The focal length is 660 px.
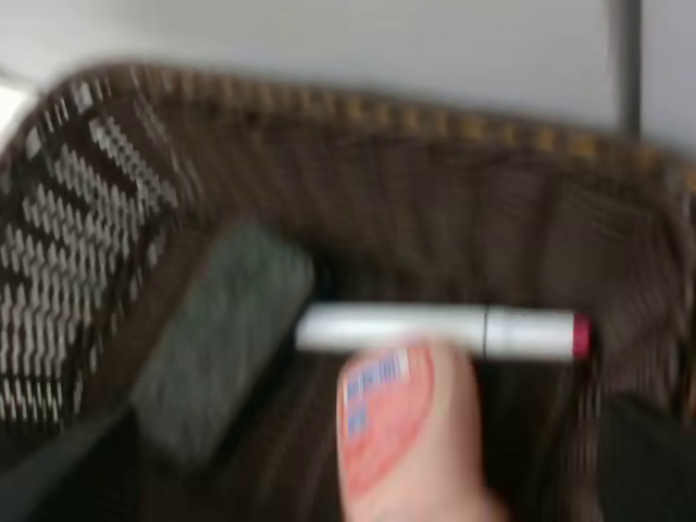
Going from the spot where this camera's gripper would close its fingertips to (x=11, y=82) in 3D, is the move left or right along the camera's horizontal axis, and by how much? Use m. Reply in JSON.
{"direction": "left", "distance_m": 0.276}

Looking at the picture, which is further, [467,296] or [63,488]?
[467,296]

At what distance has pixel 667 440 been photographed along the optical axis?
109 millimetres

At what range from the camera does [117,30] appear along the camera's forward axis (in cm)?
38.7

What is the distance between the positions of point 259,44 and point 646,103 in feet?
0.59

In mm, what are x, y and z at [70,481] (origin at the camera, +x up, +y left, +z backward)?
(-35, 45, -107)

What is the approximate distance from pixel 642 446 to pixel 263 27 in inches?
10.40

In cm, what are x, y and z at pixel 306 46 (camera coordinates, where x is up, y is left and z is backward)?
(10.2, 2.1, -31.4)

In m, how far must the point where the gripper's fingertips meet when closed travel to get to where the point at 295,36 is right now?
0.24

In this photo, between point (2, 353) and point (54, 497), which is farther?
point (2, 353)

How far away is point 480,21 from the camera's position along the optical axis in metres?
0.25

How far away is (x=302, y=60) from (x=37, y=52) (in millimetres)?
247

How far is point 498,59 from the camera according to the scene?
10.43 inches

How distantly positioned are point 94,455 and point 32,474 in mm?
18

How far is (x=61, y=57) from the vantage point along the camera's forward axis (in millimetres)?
452

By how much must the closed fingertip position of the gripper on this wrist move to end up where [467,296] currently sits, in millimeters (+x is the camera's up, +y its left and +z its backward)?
(11, -60, -237)

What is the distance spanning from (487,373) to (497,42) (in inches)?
6.57

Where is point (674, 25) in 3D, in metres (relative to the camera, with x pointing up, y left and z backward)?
(0.080, -0.110, -0.227)

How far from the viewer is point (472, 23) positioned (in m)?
0.26

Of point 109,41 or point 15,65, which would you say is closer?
point 109,41

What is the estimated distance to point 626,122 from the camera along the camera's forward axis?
0.27m

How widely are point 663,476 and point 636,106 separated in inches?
7.62

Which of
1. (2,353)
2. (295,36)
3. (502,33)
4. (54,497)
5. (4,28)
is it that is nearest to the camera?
(54,497)

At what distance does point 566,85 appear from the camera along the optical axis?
0.852 ft

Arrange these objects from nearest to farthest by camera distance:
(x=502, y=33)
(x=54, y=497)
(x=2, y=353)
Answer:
(x=54, y=497) < (x=502, y=33) < (x=2, y=353)

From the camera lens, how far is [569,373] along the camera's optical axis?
0.33 m
